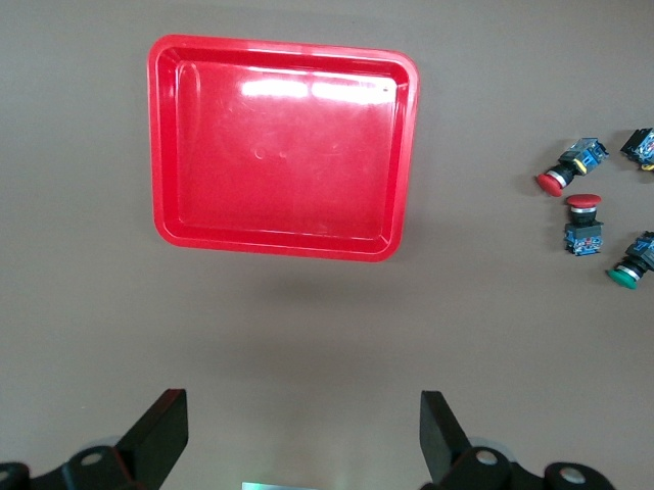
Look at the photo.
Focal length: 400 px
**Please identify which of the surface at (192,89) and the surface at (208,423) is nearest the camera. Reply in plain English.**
The surface at (192,89) is closest.

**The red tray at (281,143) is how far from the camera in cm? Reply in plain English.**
Looks like 52.5 cm.

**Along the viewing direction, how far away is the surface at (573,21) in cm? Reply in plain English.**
About 48.0 cm.

